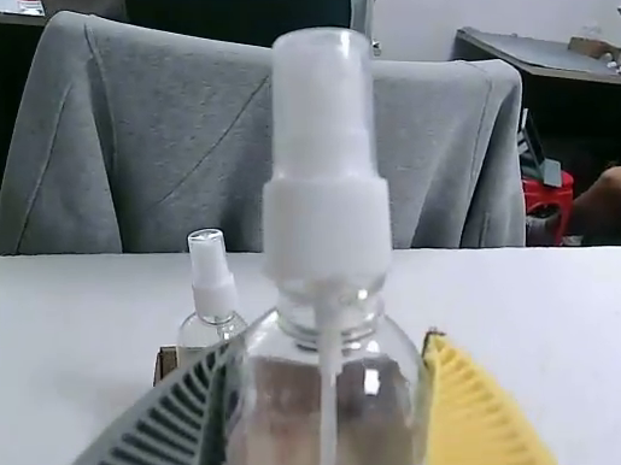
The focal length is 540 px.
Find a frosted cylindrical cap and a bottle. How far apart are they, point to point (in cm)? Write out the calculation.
Frosted cylindrical cap: pixel (322, 78), depth ≈ 9.5 cm
Bottle: pixel (329, 382), depth ≈ 9.8 cm
Gap in the image plane ≈ 5.4 cm
Depth gap = 9.8 - 9.5 = 0.3 cm
Total distance = √(gap in the image plane² + depth gap²) = √(5.4² + 0.3²) = 5.4 cm
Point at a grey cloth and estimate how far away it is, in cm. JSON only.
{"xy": [140, 148], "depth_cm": 54.9}
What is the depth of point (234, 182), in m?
0.575
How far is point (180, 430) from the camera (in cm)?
9.2
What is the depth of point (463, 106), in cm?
55.9
